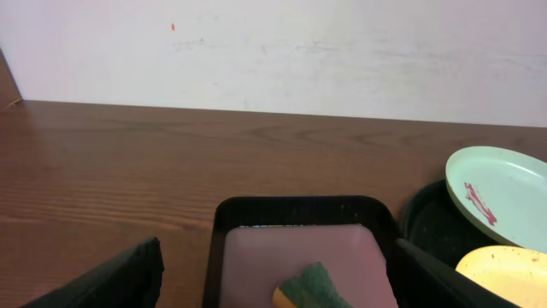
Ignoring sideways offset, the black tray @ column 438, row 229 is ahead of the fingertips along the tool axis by 7 inches.
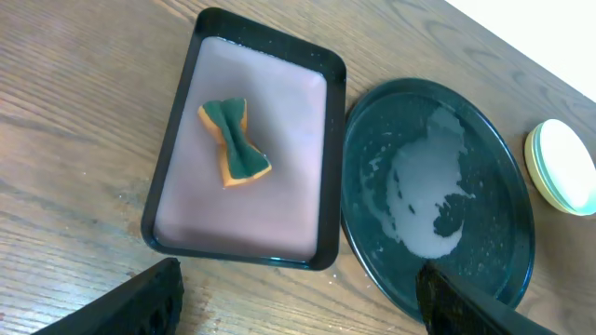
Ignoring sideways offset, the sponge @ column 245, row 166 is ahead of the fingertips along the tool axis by 8 inches.
